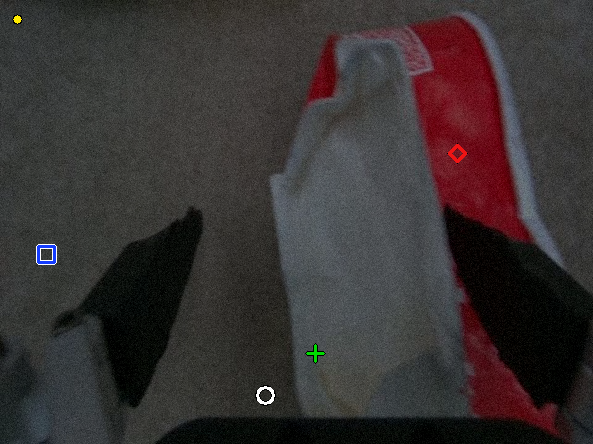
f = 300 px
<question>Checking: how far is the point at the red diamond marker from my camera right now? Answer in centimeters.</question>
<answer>11.7 centimeters.</answer>
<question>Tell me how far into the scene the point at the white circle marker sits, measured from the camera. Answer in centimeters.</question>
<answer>12.2 centimeters.</answer>
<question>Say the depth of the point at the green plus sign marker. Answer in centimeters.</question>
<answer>11.4 centimeters.</answer>
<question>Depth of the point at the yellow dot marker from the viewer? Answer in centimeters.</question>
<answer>14.7 centimeters.</answer>
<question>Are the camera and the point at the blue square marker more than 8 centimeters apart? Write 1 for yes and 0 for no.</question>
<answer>1</answer>
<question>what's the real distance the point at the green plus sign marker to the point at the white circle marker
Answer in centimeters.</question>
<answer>2.7 centimeters.</answer>
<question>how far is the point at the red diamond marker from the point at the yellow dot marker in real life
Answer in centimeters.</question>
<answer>20.8 centimeters.</answer>
